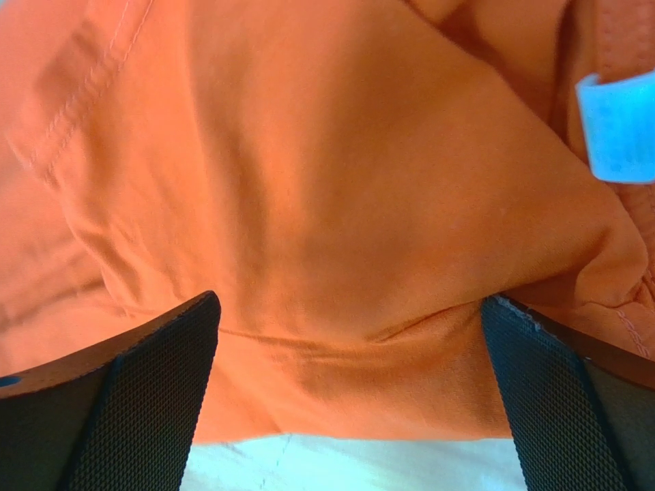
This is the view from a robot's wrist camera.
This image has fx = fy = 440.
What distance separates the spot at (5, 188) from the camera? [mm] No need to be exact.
Maybe 236 millimetres.
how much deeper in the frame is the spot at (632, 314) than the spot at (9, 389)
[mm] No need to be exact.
It's 48 millimetres farther away.
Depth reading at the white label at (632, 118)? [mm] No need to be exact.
Somewhere near 103 millimetres.
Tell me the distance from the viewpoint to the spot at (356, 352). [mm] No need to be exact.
I'd say 165 millimetres.
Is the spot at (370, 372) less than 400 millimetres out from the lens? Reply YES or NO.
YES
